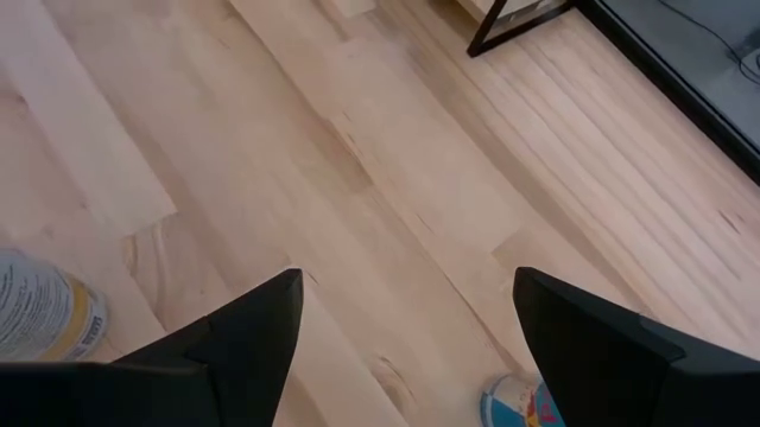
Question: What's the horizontal offset of the can at 54,312 from the tool tip in this view? Reply in plain English.
Answer: For the fingers to line up with the can at 54,312, the hand should shift 16.8 cm to the left.

Question: fingertips to the can at 54,312, forward component along the gripper's pointing direction only? Reply in plain English.
Answer: The can at 54,312 lies ahead of the gripper tips, along the gripper axis, by 6.1 cm.

Question: how far up or down should you move the gripper, in its own frame, to line up on the can at 54,312? Reply in plain English.
Answer: In the gripper frame, the vertical correction needed to align with the can at 54,312 is 5.4 cm down.

